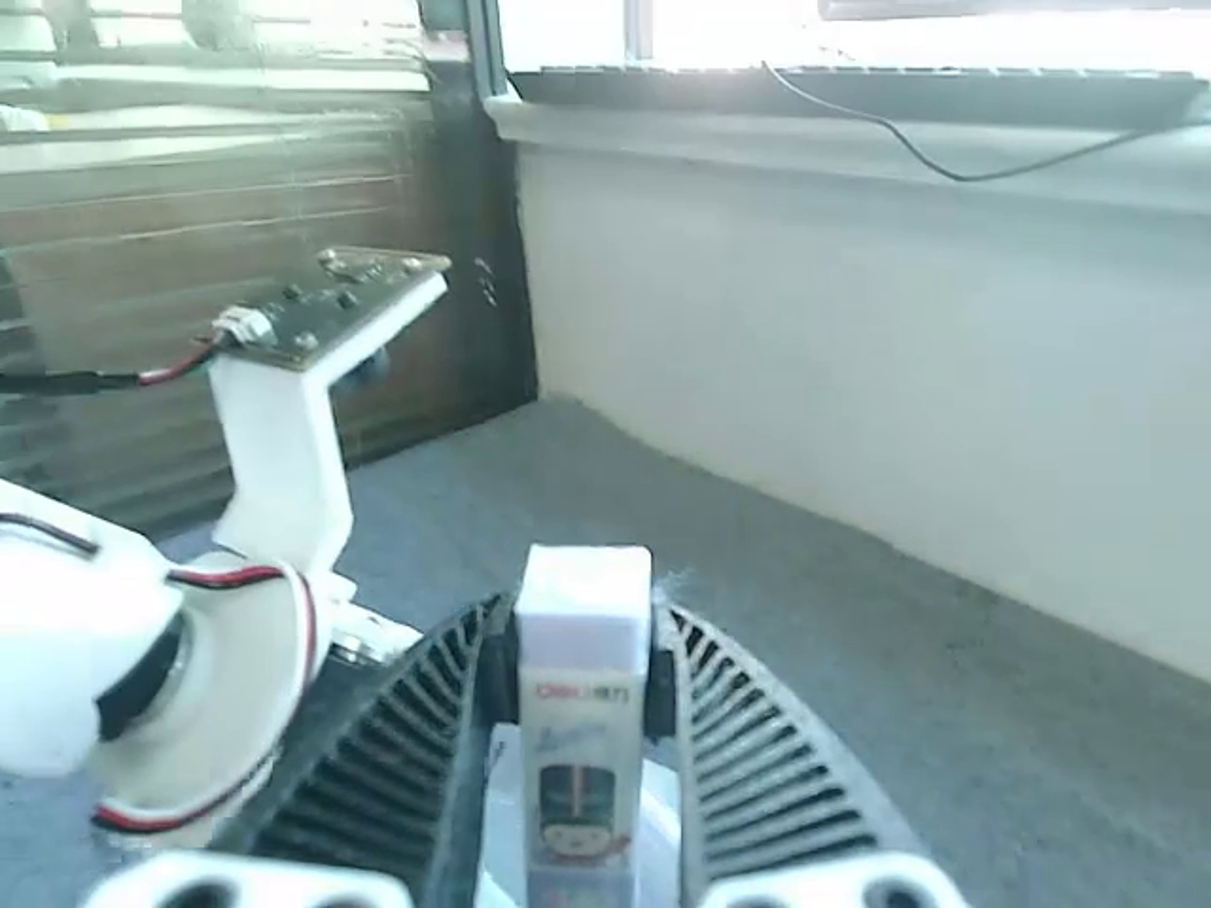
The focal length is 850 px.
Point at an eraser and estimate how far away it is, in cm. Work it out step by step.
Location: (583, 653)
Edges: (519, 726), (642, 726)
Span in the image = 642 - 519 = 123 px
True span ≈ 1.8 cm
Distance = focal length × true span / span in the image = 850 × 1.8 / 123 = 12.4 cm
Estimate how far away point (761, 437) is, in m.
0.643
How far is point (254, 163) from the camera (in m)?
0.622
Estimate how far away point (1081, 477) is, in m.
0.485
